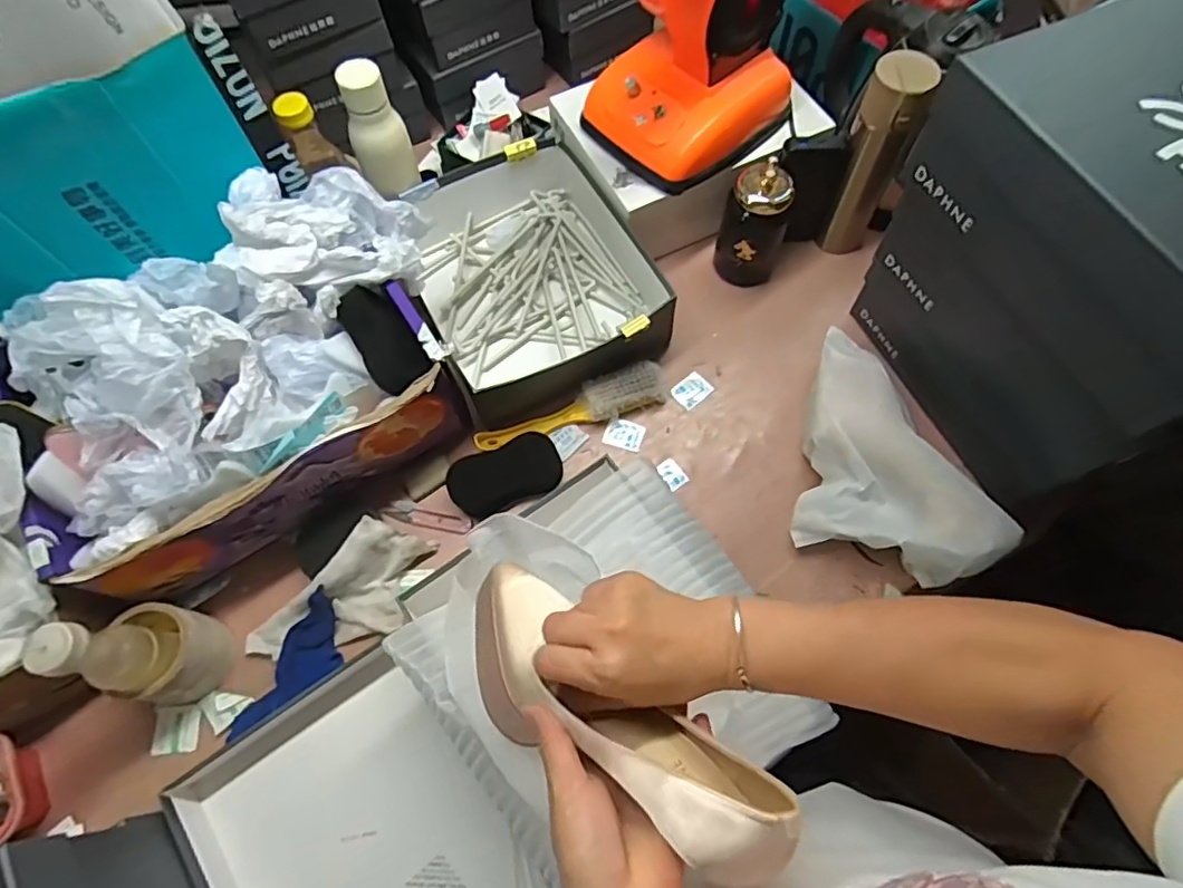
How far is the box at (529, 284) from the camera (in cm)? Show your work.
Edges: (459, 170), (570, 402)
Physical size across the view ≈ 32.2 cm
Size in pixels = √((570 − 459)² + (402 − 170)²) = 257 px
Focal length ≈ 630 px
Depth = focal length × physical size / size in pixels = 630 × 32.2 / 257 = 78.9 cm
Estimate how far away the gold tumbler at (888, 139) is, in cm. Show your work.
Edges: (918, 51), (833, 254)
Physical size across the view ≈ 25.7 cm
Size in pixels = √((918 − 833)² + (254 − 51)²) = 220 px
Depth = focal length × physical size / size in pixels = 630 × 25.7 / 220 = 73.6 cm
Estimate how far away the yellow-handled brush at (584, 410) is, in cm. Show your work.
Edges: (473, 443), (661, 377)
Physical size across the view ≈ 23.3 cm
Size in pixels = √((661 − 473)² + (443 − 377)²) = 199 px
Depth = focal length × physical size / size in pixels = 630 × 23.3 / 199 = 73.8 cm
